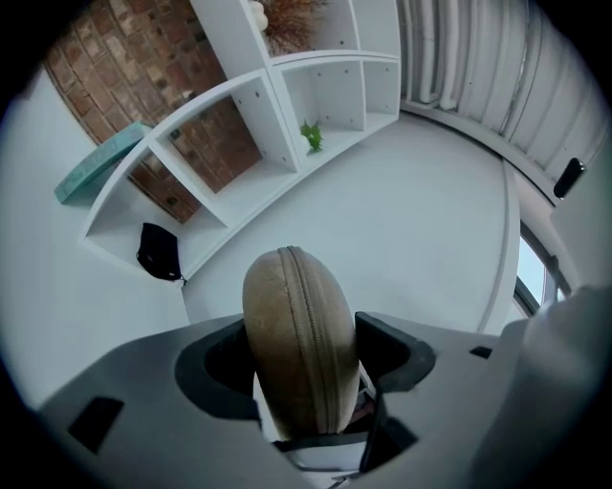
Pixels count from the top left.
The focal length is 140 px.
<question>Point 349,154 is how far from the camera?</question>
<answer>27.8 inches or so.</answer>
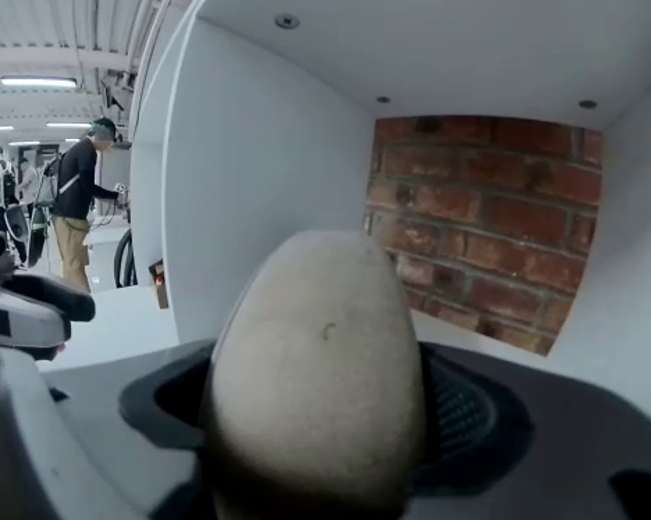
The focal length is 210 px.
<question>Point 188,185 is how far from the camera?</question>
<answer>4.1 inches or so.</answer>
